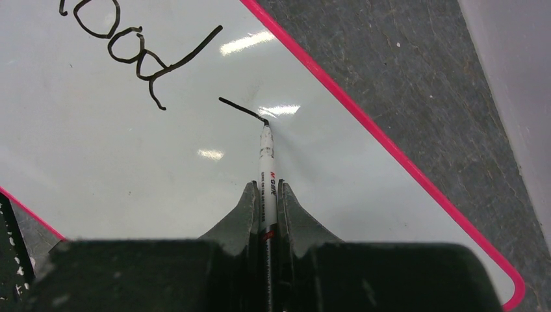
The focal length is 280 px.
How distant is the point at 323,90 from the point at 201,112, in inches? 3.3
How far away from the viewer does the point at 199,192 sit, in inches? 8.8
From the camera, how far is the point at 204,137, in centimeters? 20.2
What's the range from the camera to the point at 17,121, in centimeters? 23.7
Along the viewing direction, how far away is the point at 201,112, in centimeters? 19.4
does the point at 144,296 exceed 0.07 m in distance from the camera no
